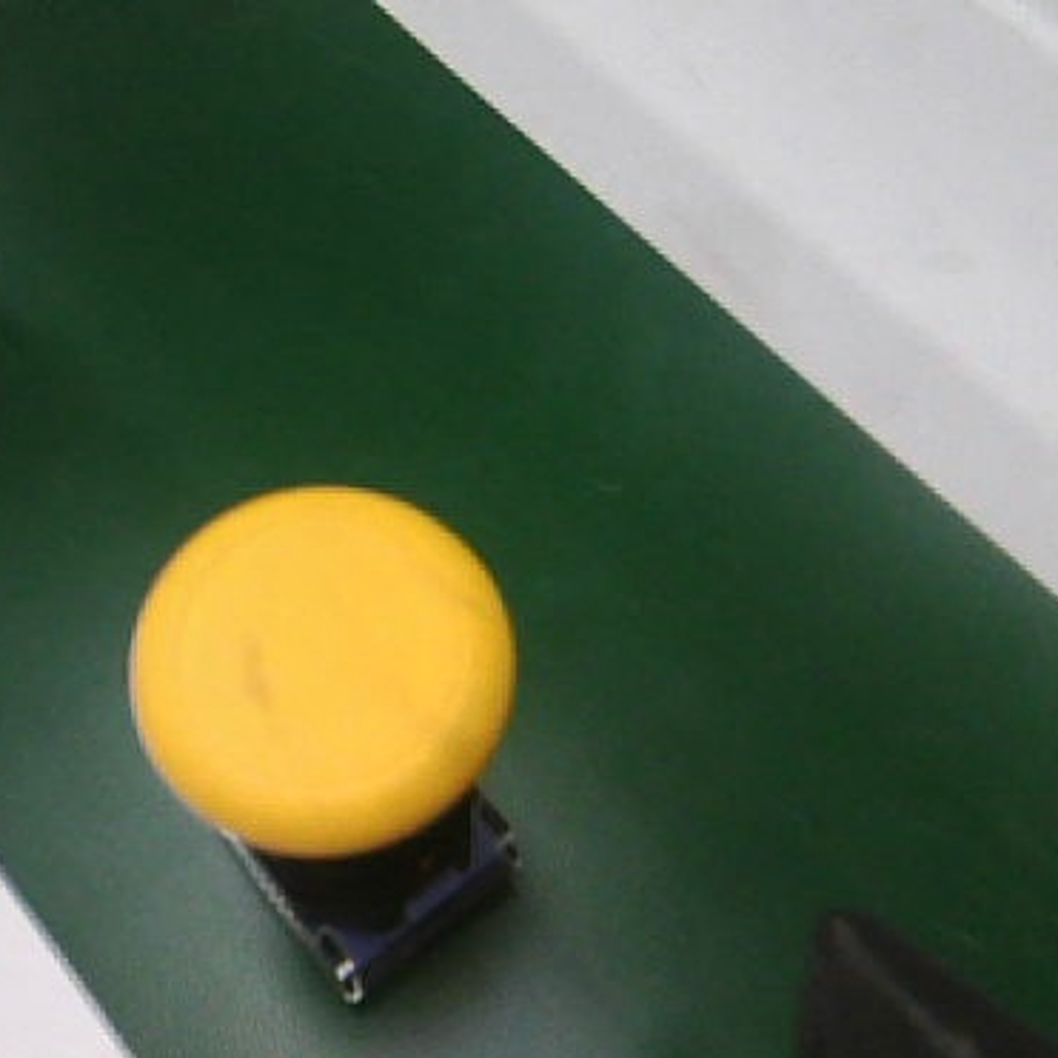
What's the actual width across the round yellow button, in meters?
0.039
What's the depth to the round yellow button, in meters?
0.141
